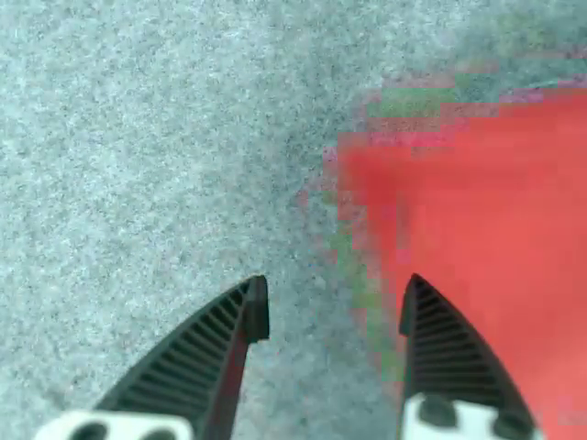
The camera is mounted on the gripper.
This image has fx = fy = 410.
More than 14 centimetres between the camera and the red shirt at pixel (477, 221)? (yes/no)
Yes
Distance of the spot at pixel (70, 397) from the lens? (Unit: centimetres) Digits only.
20.4
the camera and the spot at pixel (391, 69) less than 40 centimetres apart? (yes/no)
Yes
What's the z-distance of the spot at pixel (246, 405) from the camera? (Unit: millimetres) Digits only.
199
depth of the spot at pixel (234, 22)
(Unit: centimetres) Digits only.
21.8
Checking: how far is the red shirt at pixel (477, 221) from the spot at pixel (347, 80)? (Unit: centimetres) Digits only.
9.5
